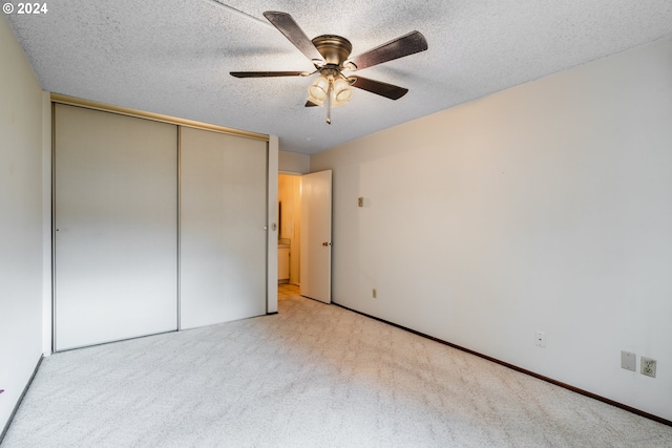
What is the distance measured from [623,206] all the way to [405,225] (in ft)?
6.22

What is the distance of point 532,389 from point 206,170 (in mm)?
3793

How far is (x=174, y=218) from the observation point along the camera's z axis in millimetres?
3553

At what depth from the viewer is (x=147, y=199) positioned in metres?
3.39

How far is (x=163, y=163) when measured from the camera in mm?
3471

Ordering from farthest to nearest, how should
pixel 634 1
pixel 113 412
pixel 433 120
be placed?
pixel 433 120
pixel 113 412
pixel 634 1

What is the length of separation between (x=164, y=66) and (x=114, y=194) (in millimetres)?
1546

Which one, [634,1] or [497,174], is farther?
[497,174]

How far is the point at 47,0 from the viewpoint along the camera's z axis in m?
1.68

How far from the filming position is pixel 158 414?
2.01 metres

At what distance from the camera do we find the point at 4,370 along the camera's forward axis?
1823 millimetres

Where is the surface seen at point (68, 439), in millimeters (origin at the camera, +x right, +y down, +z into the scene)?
(-1519, 1223, 1786)

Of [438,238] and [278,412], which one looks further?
[438,238]

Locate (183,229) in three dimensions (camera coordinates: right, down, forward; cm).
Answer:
(-175, 6, 359)

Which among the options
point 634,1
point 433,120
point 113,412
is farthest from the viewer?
point 433,120

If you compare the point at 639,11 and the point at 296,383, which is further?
the point at 296,383

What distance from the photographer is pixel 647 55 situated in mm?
2027

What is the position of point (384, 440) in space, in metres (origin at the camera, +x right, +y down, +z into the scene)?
(0.28, 1.22, 1.78)

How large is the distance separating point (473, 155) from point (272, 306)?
3049 millimetres

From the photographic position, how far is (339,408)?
2080 millimetres

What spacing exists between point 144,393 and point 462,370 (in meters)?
2.46

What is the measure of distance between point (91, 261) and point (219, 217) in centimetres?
131

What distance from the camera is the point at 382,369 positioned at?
263cm
